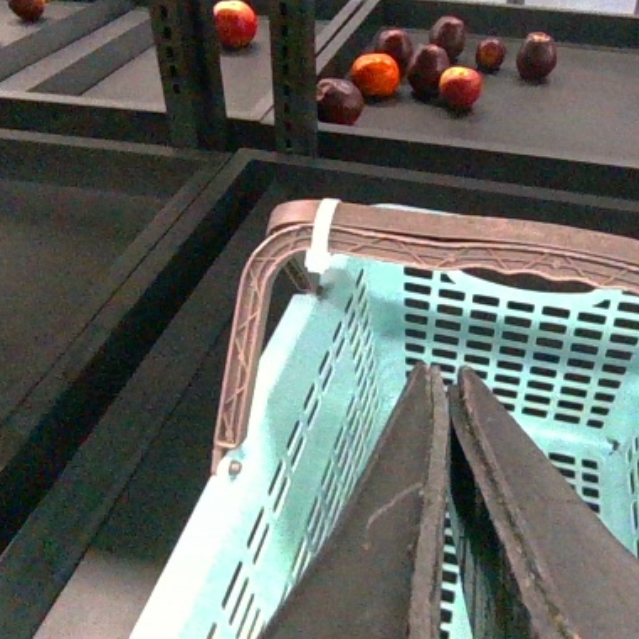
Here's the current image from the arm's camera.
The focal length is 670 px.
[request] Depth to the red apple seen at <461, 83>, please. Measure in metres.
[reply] The camera is 1.173 metres from the red apple seen at <461, 83>.
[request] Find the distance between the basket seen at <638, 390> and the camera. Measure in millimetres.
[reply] 534 millimetres.
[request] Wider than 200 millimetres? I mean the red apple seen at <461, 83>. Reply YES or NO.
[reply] NO
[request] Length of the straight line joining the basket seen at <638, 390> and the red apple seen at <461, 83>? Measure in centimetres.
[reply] About 75.6 centimetres.
